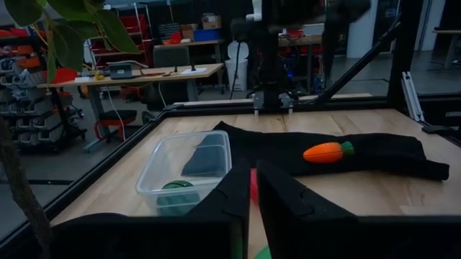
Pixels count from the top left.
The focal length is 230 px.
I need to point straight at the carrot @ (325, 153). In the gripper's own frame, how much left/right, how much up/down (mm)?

Right by 167 millimeters; down by 134 millimeters

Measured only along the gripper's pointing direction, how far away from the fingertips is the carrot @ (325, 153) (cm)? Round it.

About 31 centimeters

